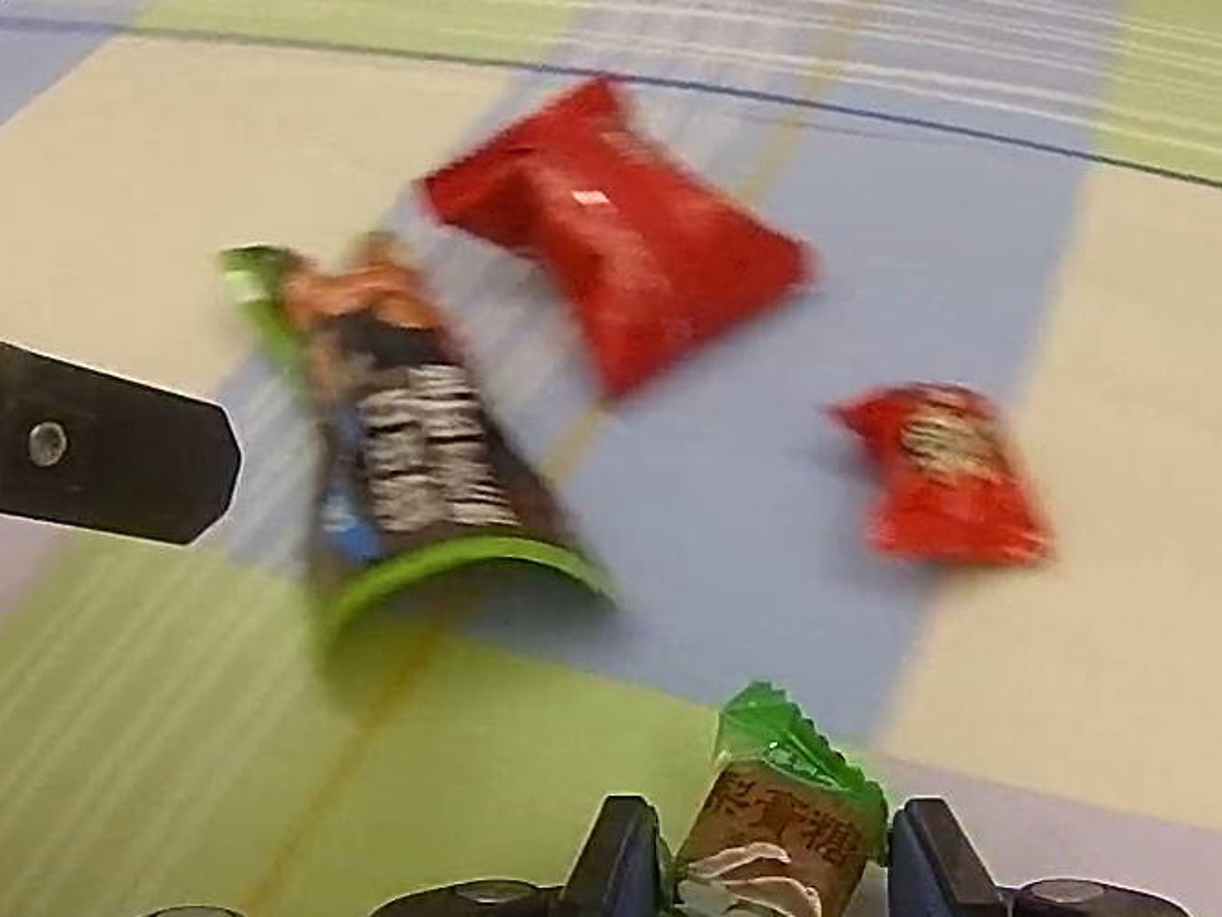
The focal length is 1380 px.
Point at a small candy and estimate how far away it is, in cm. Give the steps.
Location: (956, 497)
Edges: (915, 384), (966, 562)
Size in pixels = √((966 - 915)² + (562 - 384)²) = 185 px
Actual size ≈ 3.0 cm
Distance from the camera = focal length × actual size / size in pixels = 1380 × 3.0 / 185 = 22.4 cm
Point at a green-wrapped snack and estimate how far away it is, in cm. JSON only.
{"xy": [772, 860], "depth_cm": 14.1}
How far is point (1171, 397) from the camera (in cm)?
25.0
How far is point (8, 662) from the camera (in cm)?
20.6
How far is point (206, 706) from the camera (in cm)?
20.0
